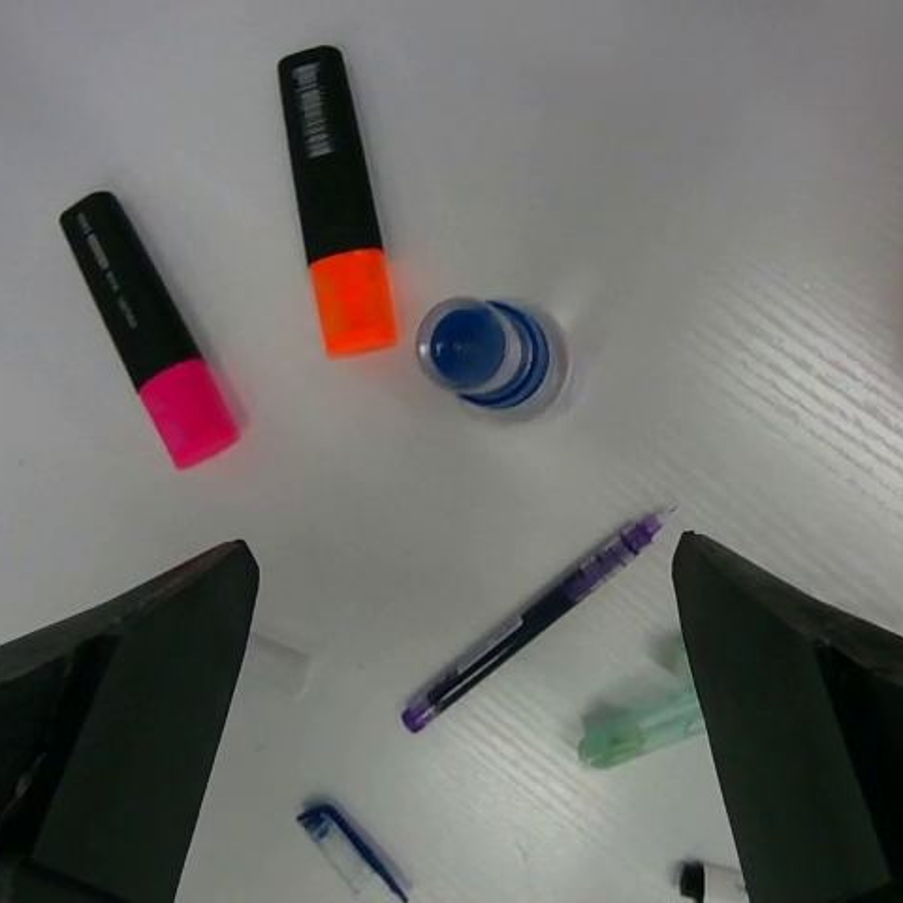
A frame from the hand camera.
Taken left-right from the claw, the pink-capped marker at (174, 380) is located 0.11 m left.
Aligning the TCP with the orange-capped marker at (341, 230) requires a shift to the left.
Straight-line range from the fingertips to the blue-capped bottle: 0.04 m.
